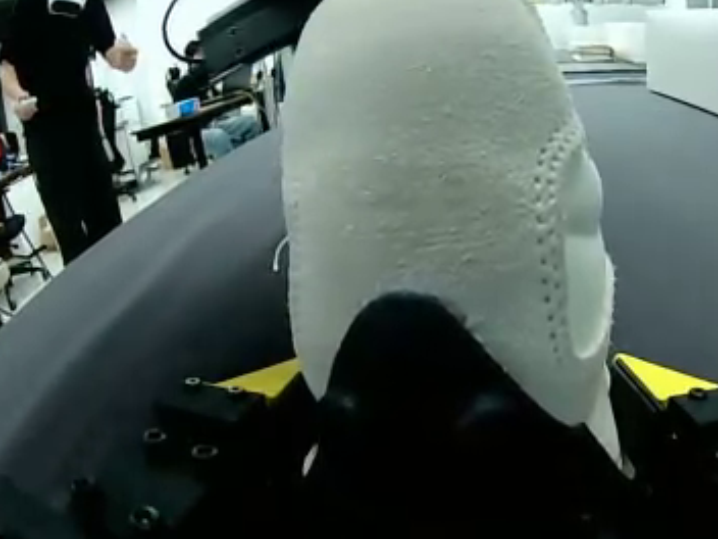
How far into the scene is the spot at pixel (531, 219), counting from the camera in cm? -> 6.6 centimetres
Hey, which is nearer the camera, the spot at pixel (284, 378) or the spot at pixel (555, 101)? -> the spot at pixel (555, 101)
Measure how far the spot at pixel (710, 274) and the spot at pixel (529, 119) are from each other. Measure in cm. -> 15.6 centimetres
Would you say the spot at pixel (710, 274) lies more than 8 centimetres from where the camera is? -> yes
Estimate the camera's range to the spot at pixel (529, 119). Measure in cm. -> 6.4 centimetres
